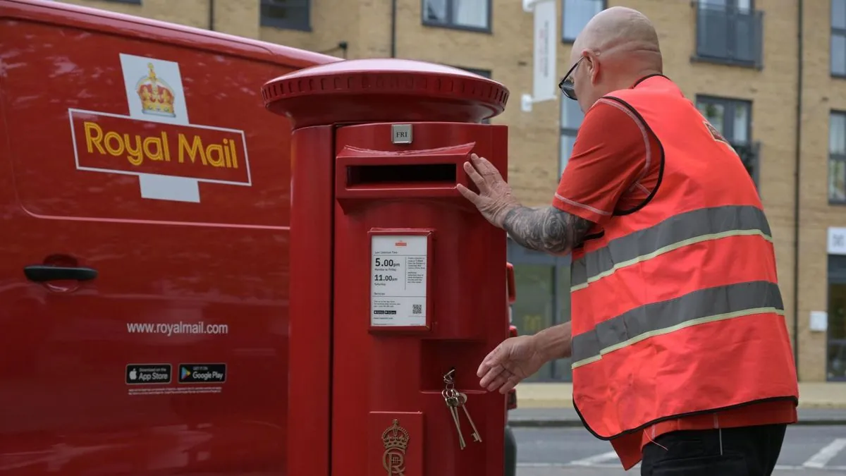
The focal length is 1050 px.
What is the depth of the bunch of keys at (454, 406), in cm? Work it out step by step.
Opposite edges: (450, 369), (475, 441)
Real size ~ 21.5 cm
Size in pixels = sqrt((475 - 450)**2 + (441 - 369)**2) = 76 px
Distance from the camera = focal length * real size / size in pixels = 1050 * 21.5 / 76 = 297.0 cm
